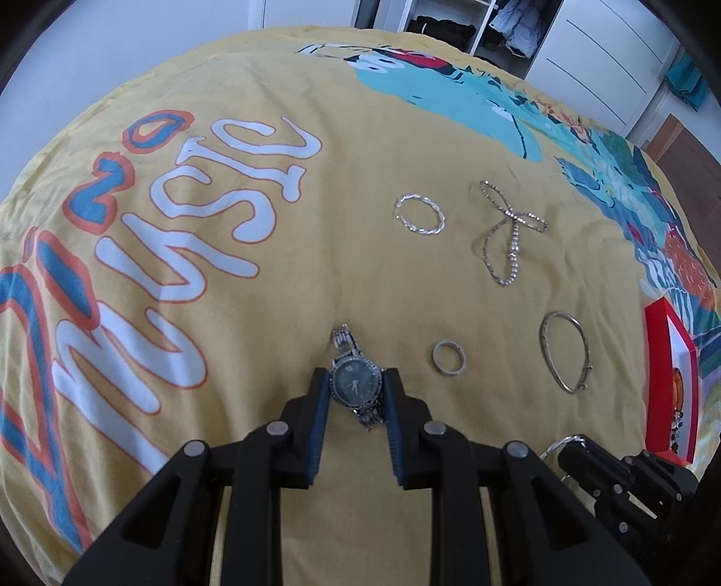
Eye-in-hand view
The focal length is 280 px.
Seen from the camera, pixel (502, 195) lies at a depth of 22.2 cm.
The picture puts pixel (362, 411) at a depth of 11.6 cm.
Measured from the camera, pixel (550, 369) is 15.8 cm away.
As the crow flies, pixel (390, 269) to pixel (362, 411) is 8.6 cm.
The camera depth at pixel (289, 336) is 13.2 cm.
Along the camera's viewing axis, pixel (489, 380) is 14.5 cm out.
